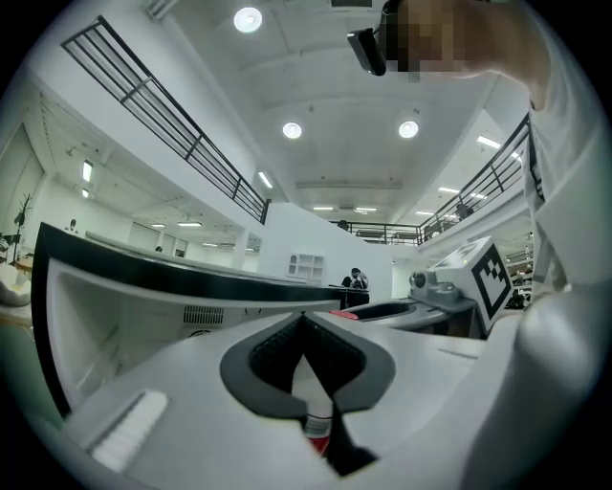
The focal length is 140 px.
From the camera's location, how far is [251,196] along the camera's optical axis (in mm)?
4289

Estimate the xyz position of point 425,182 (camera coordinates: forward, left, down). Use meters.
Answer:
(4.565, -5.070, -2.381)

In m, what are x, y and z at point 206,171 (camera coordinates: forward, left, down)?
(2.627, 2.051, -1.495)

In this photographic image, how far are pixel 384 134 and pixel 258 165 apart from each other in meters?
4.656

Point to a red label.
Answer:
[318,443]

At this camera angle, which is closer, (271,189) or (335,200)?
(271,189)

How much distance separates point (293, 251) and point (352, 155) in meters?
4.379

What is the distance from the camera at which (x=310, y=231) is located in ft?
14.378

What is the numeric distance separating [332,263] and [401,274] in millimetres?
3653

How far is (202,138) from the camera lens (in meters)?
2.304

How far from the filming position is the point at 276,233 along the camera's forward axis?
460.9cm

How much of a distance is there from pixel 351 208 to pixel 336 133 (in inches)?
192.78

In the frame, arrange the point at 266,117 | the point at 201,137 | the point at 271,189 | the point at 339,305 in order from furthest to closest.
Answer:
1. the point at 271,189
2. the point at 266,117
3. the point at 201,137
4. the point at 339,305

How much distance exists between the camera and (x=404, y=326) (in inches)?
4.12

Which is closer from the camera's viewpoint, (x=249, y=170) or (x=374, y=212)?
(x=249, y=170)

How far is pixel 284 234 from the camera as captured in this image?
4.522 metres

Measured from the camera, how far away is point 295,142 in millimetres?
4800

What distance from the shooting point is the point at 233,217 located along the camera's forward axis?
11.265 ft
